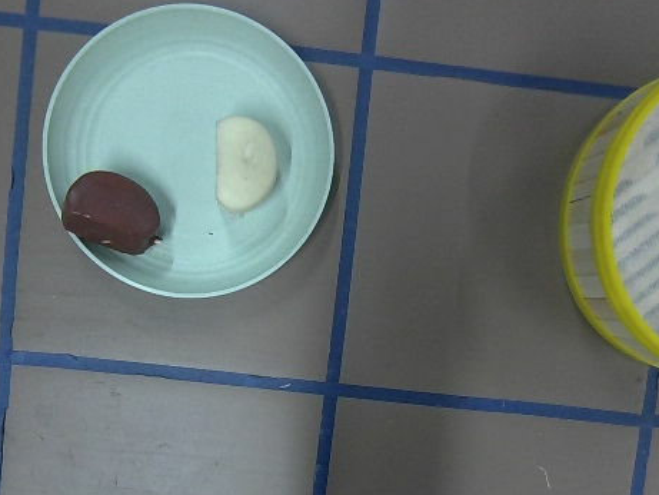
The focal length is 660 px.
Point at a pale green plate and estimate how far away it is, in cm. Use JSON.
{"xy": [140, 100], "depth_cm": 47.1}
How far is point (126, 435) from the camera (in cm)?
49.0
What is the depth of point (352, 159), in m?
0.48
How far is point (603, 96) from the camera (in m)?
0.48
